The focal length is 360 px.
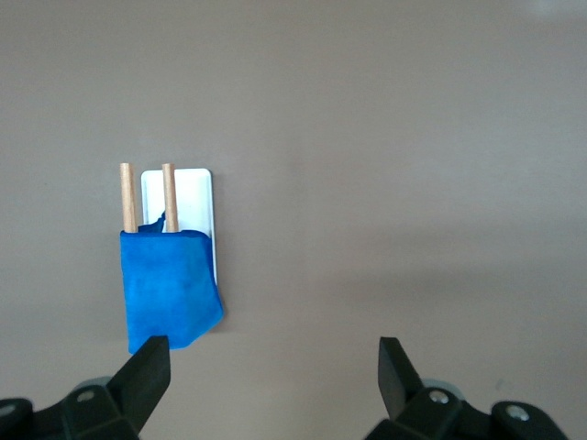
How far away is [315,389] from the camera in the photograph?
57.2 cm

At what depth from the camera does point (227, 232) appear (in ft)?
1.830

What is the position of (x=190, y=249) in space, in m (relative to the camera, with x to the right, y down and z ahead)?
(-0.143, 0.035, 0.480)

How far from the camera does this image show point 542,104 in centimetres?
55.0

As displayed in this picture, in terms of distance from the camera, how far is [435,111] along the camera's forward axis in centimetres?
54.9

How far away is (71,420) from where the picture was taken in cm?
9.7

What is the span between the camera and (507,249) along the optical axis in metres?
0.562

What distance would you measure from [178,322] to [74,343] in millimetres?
235

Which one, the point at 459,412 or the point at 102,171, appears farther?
the point at 102,171

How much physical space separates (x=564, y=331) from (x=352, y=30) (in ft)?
1.920

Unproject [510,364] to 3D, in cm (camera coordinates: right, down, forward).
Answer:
(34.8, 22.8, 57.2)

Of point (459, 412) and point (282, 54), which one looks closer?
point (459, 412)

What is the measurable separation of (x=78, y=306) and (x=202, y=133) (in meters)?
0.340

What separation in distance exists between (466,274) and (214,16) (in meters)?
0.563

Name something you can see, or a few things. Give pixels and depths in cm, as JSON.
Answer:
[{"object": "towel", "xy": [164, 288], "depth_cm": 45.2}, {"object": "rods", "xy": [127, 192], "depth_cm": 41.9}]

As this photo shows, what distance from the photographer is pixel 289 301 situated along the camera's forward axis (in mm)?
564

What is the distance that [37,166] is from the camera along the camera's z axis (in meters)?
0.550
